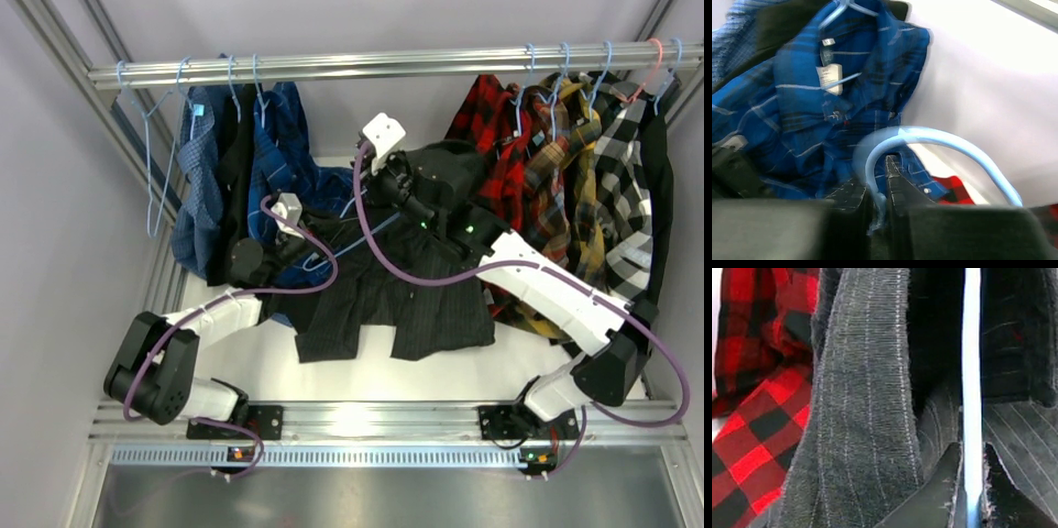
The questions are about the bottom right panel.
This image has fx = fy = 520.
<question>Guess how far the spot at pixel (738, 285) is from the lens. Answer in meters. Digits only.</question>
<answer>0.534</answer>
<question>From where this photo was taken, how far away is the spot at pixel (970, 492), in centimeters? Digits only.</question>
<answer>10.5</answer>
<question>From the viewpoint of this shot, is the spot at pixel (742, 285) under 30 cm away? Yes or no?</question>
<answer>No.</answer>
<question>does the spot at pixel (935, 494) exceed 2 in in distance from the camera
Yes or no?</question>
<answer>Yes.</answer>
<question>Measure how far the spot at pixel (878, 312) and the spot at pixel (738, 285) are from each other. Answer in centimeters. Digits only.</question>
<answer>44.3</answer>
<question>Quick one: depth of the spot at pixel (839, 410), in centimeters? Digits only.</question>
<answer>13.2</answer>
